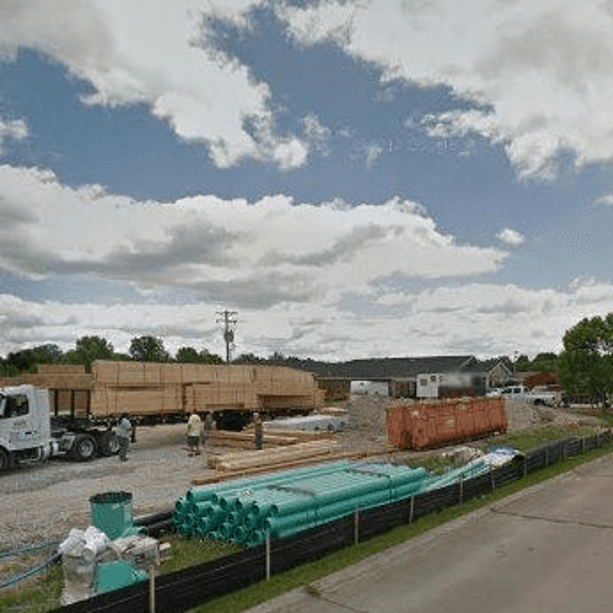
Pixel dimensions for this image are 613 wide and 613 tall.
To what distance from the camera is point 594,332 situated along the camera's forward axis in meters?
30.8

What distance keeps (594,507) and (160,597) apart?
31.5 feet

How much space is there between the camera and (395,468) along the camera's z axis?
12782 mm

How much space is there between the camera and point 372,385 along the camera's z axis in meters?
74.3

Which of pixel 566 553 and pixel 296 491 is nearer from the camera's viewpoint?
pixel 566 553

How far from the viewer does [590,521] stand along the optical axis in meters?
9.78

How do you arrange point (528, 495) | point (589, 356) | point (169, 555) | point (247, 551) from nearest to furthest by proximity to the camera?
point (247, 551)
point (169, 555)
point (528, 495)
point (589, 356)

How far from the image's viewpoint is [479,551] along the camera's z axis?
8.37 m

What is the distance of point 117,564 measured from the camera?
7134 millimetres

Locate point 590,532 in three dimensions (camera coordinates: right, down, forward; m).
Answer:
(5.54, 4.43, 9.09)

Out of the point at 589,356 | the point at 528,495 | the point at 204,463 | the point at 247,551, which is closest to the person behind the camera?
the point at 247,551

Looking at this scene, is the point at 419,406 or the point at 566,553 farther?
the point at 419,406

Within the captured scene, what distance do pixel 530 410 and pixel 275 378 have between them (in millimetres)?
18347

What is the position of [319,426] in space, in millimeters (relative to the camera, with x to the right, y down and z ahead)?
(808, 6538, 27079)

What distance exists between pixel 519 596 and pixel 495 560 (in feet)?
4.60

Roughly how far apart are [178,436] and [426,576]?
21830 mm

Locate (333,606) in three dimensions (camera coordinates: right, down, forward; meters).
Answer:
(0.38, 4.12, 6.61)

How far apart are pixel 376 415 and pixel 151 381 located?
52.4 feet

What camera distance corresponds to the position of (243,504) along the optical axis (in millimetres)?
9086

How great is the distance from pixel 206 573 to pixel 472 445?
17642 millimetres

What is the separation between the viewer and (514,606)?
6.20 meters

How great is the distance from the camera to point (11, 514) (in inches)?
480

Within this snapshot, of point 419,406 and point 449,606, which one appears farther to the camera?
point 419,406
